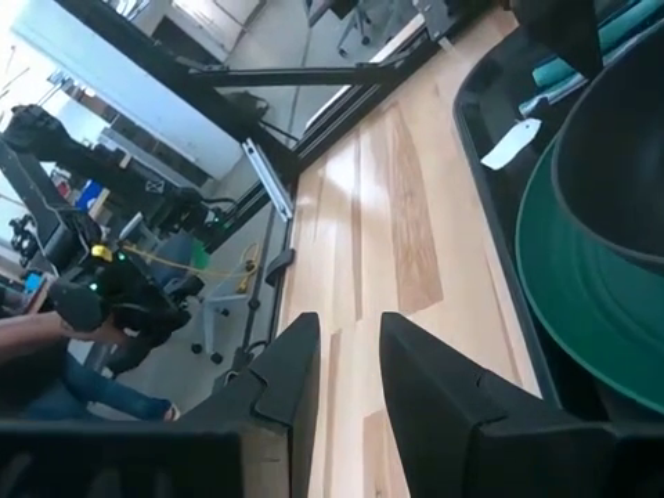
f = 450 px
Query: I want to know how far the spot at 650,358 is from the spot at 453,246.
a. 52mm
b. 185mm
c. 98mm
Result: b.
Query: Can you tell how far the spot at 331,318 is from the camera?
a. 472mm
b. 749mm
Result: a.
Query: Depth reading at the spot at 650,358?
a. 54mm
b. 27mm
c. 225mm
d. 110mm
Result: c.
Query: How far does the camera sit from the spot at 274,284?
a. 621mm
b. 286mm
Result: a.
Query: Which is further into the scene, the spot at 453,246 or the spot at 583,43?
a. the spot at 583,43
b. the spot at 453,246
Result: b.
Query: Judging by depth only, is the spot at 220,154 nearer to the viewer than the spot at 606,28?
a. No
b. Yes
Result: a.
